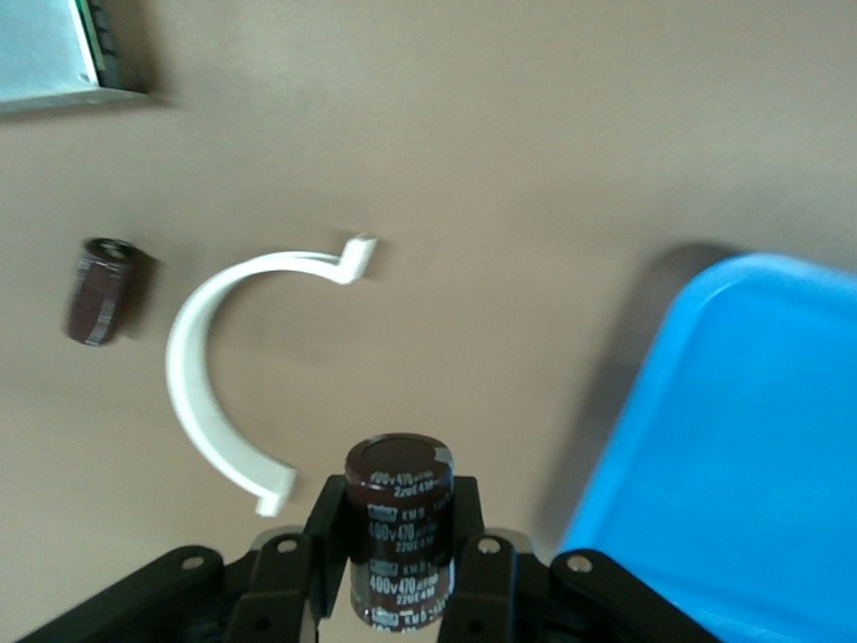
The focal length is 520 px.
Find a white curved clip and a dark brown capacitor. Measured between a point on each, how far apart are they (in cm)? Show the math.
White curved clip: at (269, 478), depth: about 34.1 cm
Dark brown capacitor: at (109, 261), depth: about 29.8 cm
Offset in the image plane: about 15.9 cm
Depth offset = 34.1 - 29.8 = 4.3 cm
Distance = sqrt(offset in the image plane^2 + depth offset^2) = sqrt(15.9^2 + 4.3^2) = 16.5 cm
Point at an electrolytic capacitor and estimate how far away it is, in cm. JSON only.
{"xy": [397, 472], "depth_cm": 13.0}
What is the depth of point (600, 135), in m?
0.261
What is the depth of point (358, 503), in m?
0.132
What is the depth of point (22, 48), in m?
0.248
